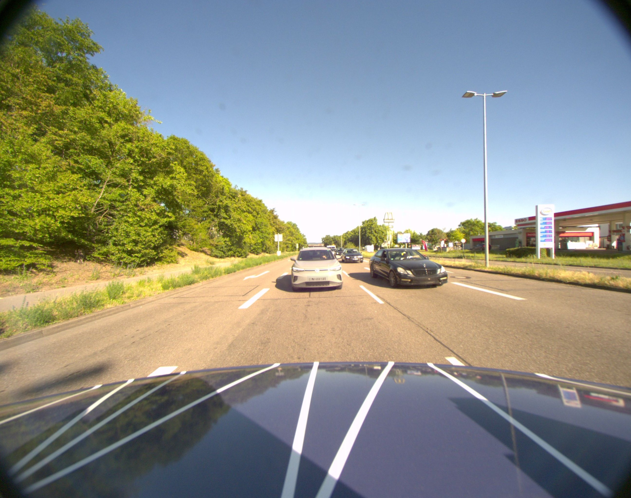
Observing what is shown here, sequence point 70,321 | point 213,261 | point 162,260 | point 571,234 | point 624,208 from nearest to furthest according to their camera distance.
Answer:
point 70,321, point 162,260, point 213,261, point 624,208, point 571,234

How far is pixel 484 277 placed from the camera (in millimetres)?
11154

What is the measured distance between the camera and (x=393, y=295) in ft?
24.8

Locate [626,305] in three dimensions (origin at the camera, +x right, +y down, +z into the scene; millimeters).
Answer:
(8046, 1392, 5753)

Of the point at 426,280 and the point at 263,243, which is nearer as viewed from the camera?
the point at 426,280

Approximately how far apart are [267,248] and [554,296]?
45.9 m

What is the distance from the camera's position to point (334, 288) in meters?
8.02

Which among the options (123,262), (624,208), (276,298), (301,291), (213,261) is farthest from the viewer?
(624,208)

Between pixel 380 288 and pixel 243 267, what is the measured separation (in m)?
11.1

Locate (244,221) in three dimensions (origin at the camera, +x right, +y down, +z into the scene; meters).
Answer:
(-8.09, -3.32, 24.73)

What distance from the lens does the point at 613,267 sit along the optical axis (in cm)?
1654

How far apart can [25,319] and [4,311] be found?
2608mm

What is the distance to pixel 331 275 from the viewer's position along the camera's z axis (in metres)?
8.00

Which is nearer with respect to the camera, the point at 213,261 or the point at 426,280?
the point at 426,280

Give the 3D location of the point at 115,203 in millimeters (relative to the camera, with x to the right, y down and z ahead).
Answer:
(-11176, -2684, 12286)

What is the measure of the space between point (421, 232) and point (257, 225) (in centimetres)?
5702

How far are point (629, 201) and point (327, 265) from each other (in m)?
38.4

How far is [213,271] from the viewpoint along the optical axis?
47.1 ft

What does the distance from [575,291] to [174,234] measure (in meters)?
25.1

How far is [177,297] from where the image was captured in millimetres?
8456

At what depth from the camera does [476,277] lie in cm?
1096

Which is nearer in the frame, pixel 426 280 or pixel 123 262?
pixel 426 280

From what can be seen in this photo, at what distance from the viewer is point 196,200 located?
86.4ft
